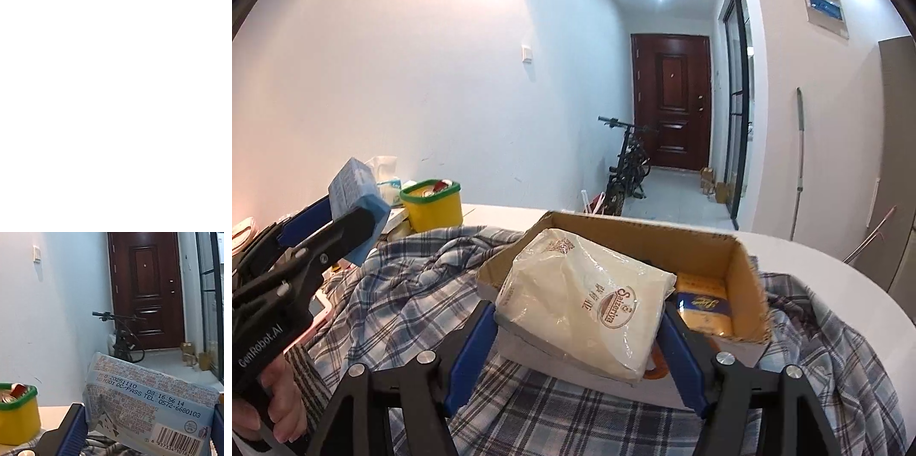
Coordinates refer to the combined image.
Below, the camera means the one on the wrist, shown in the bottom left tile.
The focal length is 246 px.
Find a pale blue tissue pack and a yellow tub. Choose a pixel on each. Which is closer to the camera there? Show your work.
Pale blue tissue pack: at (148, 418), depth ≈ 10.7 cm
Yellow tub: at (5, 414), depth ≈ 35.0 cm
Comparison: 10.7 < 35.0
Answer: pale blue tissue pack
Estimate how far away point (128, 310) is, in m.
4.185
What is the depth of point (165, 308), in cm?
418.6
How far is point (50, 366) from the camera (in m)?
1.363
